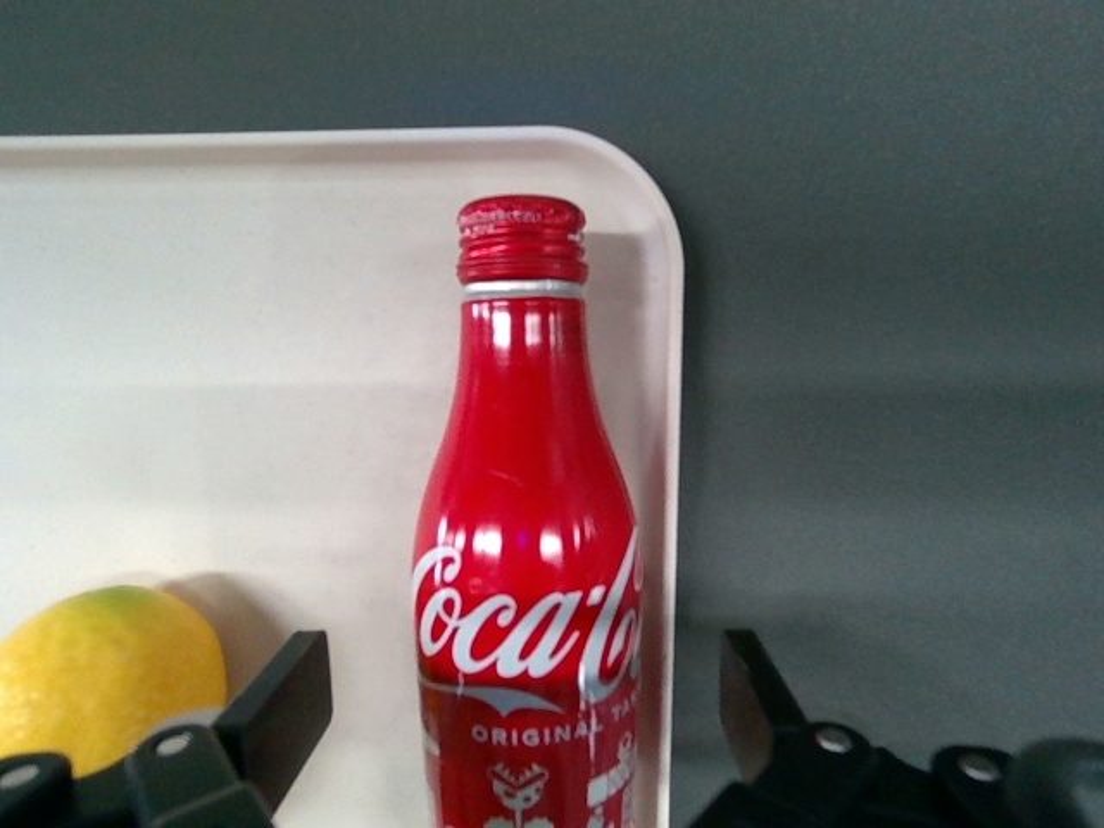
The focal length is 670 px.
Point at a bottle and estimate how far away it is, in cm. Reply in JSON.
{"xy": [526, 561], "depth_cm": 13.2}
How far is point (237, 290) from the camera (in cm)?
18.2
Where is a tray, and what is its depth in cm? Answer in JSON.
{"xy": [228, 306], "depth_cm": 18.2}
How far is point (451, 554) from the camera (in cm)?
13.7
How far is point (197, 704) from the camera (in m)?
0.165
